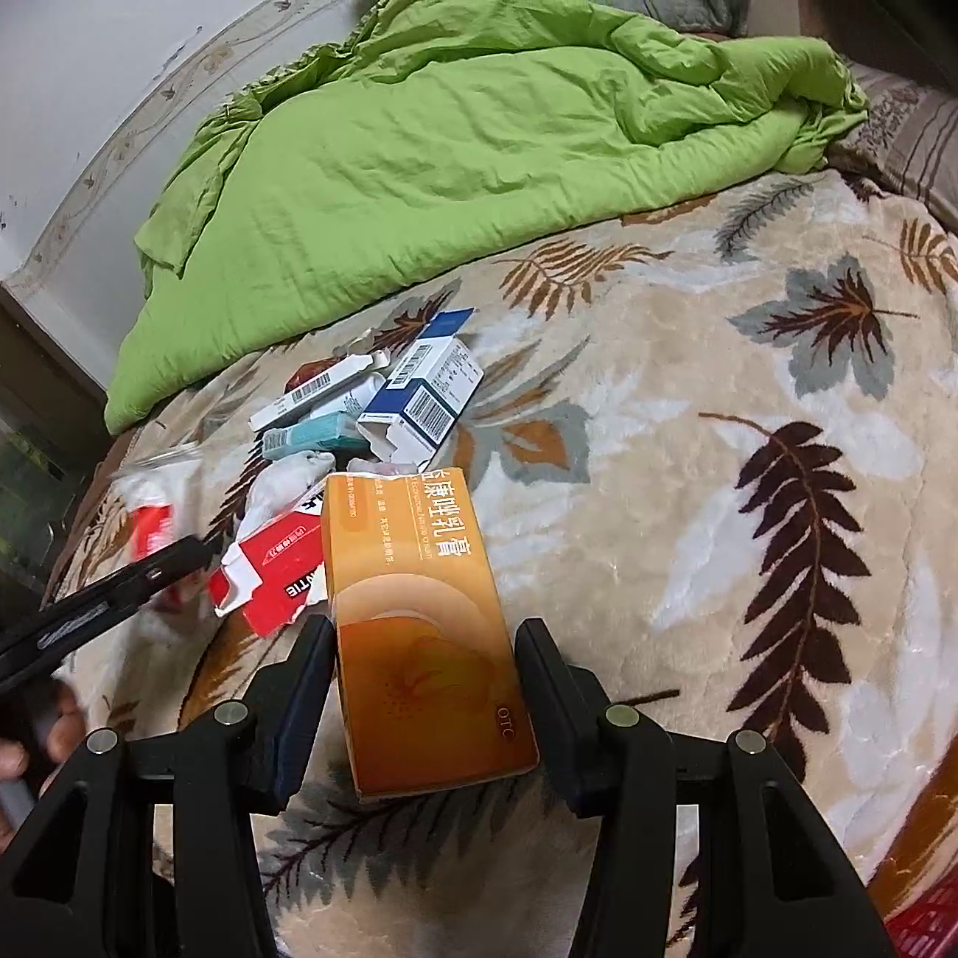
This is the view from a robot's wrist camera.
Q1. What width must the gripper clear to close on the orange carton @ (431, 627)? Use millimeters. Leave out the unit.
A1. 46

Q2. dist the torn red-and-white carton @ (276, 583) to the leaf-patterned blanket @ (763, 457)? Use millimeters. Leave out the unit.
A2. 224

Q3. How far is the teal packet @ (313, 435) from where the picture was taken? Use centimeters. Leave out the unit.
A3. 27.5

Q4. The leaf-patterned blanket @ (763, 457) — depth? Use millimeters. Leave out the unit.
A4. 159

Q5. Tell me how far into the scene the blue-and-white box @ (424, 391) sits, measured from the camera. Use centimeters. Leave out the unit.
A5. 26.1

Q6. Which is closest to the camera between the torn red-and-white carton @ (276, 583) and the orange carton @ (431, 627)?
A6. orange carton

